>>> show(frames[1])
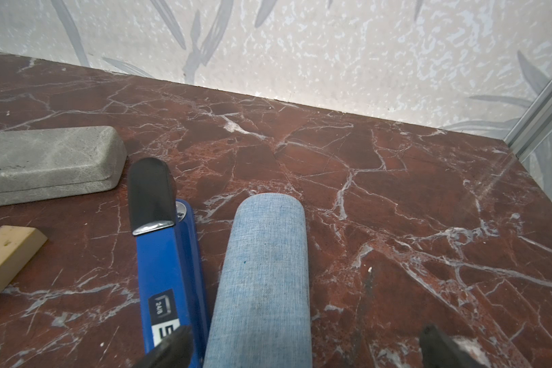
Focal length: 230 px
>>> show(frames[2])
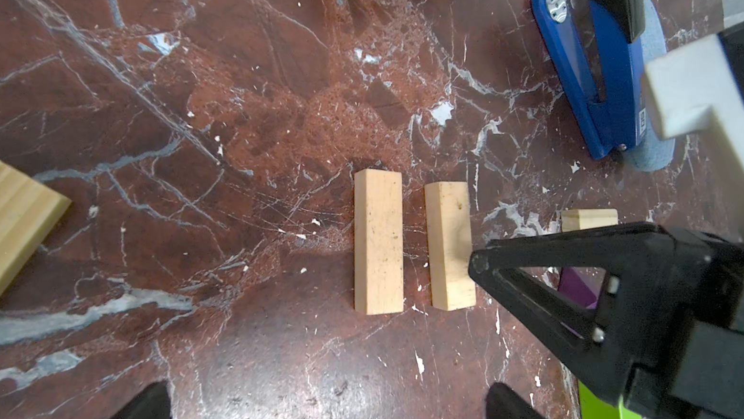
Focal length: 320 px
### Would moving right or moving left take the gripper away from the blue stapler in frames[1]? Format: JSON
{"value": "right"}

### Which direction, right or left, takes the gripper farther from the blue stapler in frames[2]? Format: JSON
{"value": "left"}

